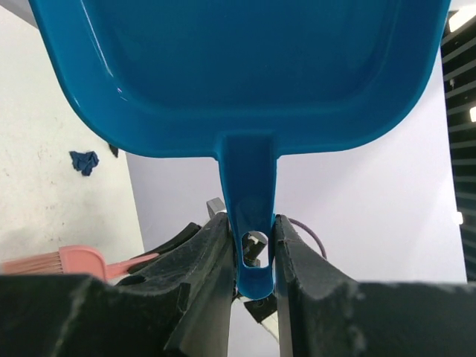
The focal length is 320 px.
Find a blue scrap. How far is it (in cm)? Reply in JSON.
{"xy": [85, 160], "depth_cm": 65.8}
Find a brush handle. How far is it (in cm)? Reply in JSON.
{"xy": [115, 269], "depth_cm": 48.7}
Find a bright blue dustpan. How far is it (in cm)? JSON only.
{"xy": [242, 82], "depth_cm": 11.9}
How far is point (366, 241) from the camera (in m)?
0.94
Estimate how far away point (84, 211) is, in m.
0.63
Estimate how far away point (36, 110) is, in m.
0.55
